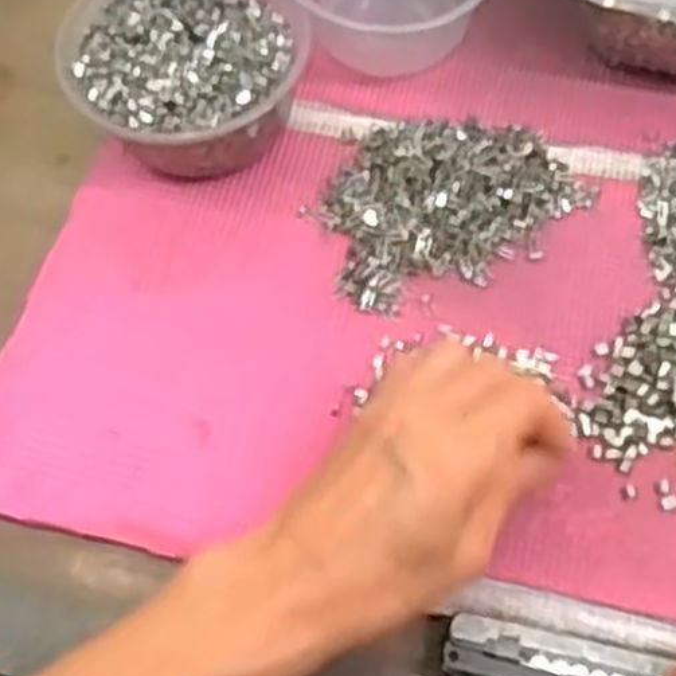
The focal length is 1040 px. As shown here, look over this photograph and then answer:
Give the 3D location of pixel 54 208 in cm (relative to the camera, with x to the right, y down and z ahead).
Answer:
(-13.8, -6.5, 52.9)

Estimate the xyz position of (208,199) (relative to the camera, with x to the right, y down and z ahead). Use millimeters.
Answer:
(-63, -69, 521)

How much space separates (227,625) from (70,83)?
267 mm

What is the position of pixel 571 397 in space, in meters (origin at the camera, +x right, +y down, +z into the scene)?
(0.103, 0.026, 0.450)

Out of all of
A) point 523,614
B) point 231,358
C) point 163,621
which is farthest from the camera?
point 231,358

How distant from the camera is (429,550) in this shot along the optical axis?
349 mm

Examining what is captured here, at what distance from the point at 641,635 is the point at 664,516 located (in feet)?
0.162

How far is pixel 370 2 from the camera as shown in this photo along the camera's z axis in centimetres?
55.8

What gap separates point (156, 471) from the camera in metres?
0.462

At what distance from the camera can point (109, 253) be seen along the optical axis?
1.676 feet

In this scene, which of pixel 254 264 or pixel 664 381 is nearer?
pixel 664 381

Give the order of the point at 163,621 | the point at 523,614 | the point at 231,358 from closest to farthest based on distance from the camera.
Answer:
the point at 163,621 < the point at 523,614 < the point at 231,358

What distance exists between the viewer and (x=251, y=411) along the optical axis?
1.543 ft

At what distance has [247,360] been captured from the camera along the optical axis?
0.480 metres

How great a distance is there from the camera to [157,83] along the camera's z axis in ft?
1.587

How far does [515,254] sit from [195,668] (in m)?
0.242

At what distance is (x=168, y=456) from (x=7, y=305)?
11.1 centimetres

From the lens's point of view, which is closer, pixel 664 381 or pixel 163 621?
pixel 163 621

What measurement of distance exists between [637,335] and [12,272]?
0.293m

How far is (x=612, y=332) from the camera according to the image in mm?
464

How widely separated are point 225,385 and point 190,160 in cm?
10.9

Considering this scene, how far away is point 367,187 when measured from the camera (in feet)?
1.660
